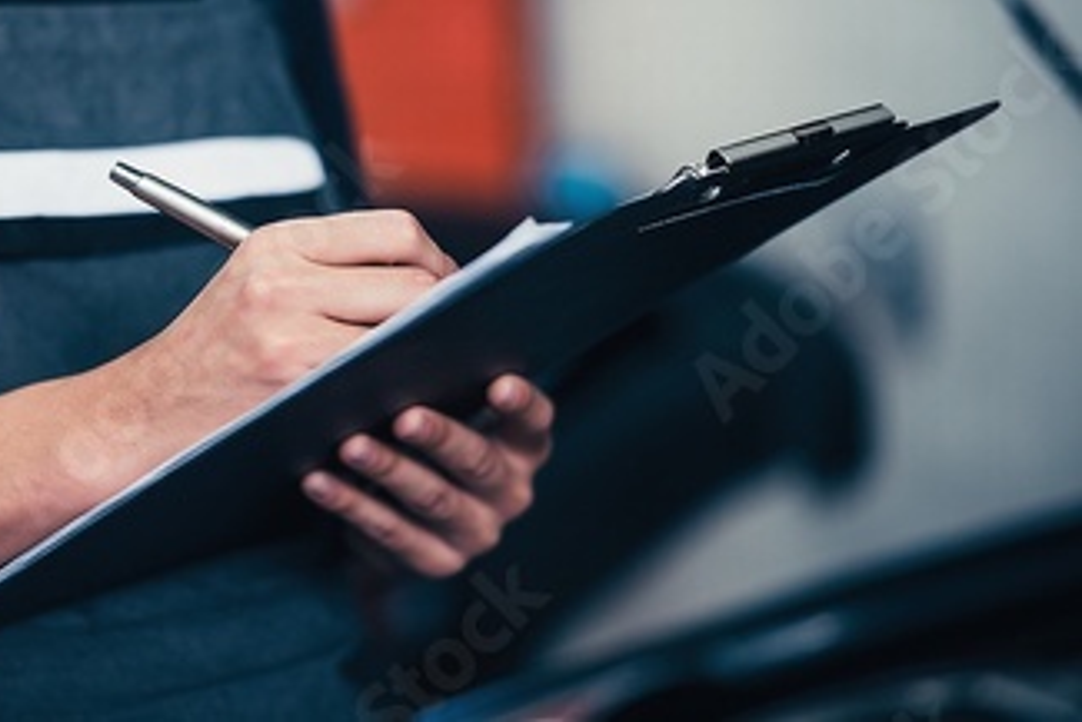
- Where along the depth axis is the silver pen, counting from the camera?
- 847 millimetres
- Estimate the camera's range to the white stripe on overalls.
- 951 millimetres
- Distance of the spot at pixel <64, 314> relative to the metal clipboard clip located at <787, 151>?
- 275 millimetres
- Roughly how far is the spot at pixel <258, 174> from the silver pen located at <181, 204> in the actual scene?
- 162 millimetres
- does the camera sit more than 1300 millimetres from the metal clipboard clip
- no
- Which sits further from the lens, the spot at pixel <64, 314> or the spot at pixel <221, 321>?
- the spot at pixel <64, 314>
